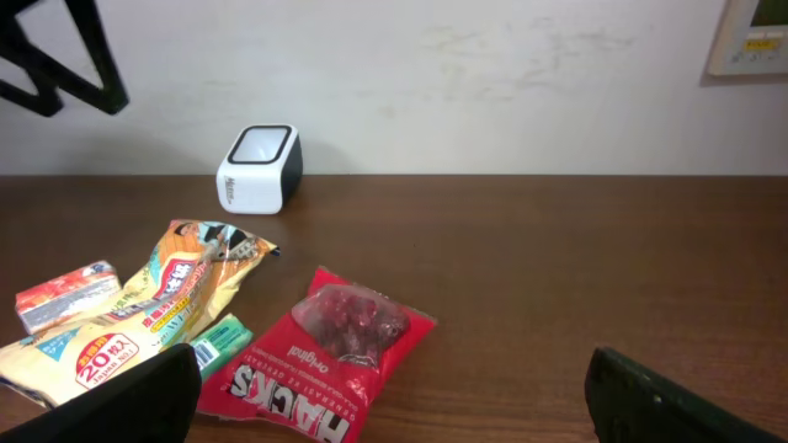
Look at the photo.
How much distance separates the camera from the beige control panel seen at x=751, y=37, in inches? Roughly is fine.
19 in, roughly.
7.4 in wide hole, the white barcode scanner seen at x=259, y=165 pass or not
Yes.
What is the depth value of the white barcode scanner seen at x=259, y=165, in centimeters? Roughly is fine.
Maybe 52 cm.
